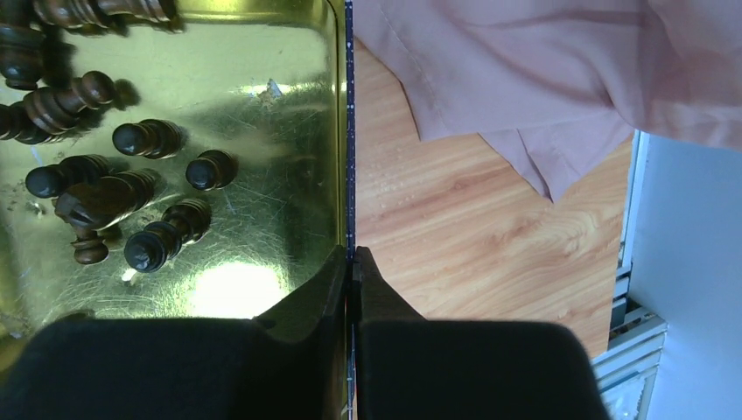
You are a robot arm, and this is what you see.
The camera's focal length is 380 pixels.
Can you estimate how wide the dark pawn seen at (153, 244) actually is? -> About 0.6 inches across.
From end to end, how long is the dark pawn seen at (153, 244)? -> Looks like 1.6 inches.
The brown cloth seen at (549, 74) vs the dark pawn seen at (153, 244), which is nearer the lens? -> The dark pawn is closer.
